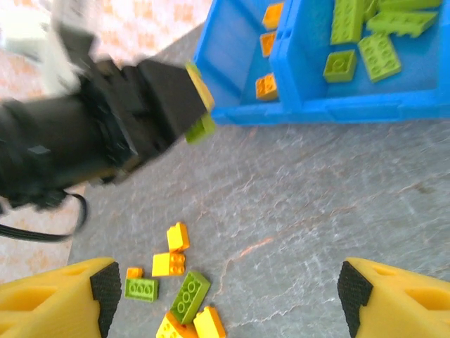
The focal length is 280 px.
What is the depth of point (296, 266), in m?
0.325
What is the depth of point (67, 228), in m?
0.767
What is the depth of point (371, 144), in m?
0.316
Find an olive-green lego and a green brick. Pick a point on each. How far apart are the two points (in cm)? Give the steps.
Olive-green lego: pixel (413, 24), depth ≈ 30.8 cm
Green brick: pixel (347, 32), depth ≈ 34.8 cm
Difference in the image plane ≈ 5.7 cm
Depth difference = 34.8 - 30.8 = 4.0 cm
Distance = √(difference in the image plane² + depth difference²) = √(5.7² + 4.0²) = 7.0 cm
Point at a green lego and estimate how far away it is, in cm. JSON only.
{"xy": [380, 58], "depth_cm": 32.9}
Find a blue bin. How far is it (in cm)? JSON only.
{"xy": [228, 59], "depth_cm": 44.5}
